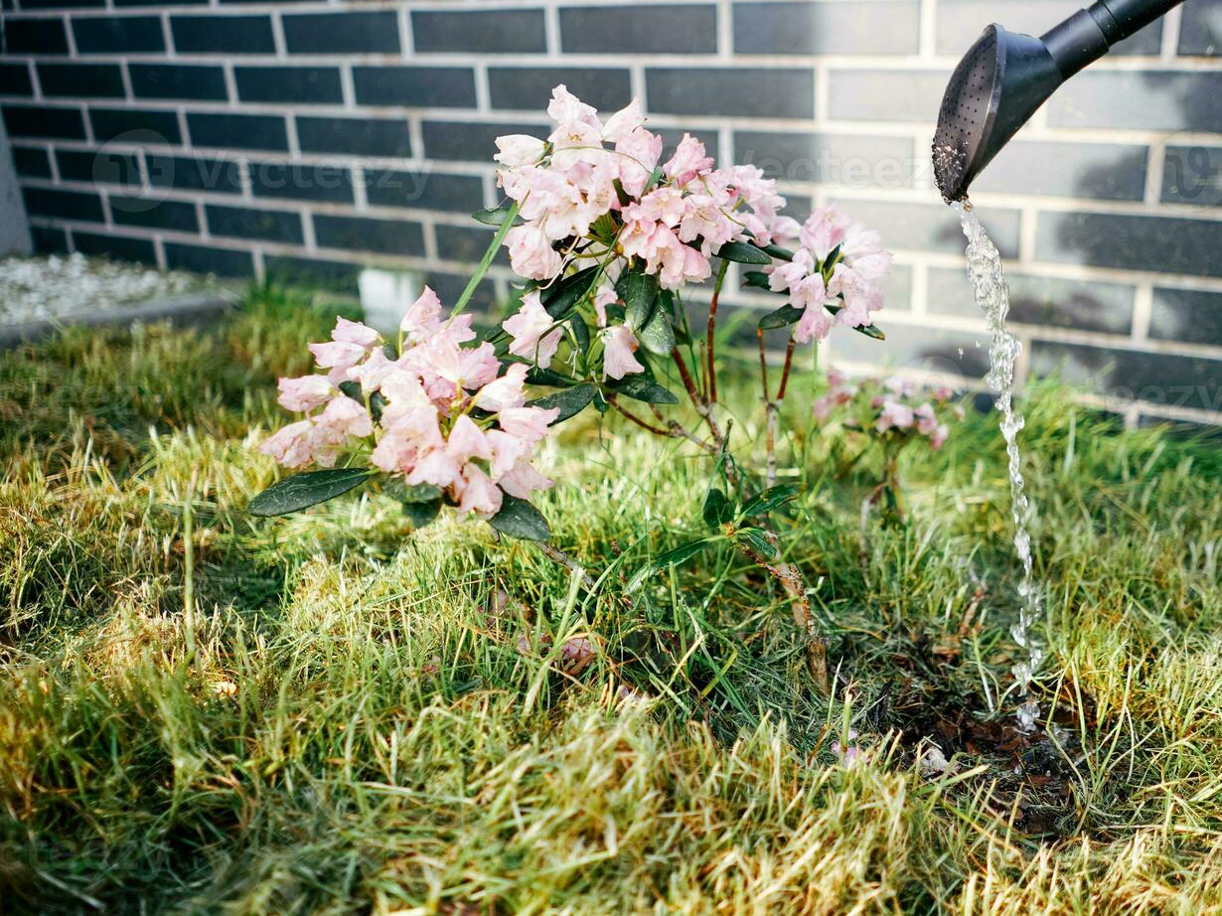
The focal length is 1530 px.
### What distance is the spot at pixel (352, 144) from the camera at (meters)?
1.65m

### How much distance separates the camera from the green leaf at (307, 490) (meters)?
0.84m

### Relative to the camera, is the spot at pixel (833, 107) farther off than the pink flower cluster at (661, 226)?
yep

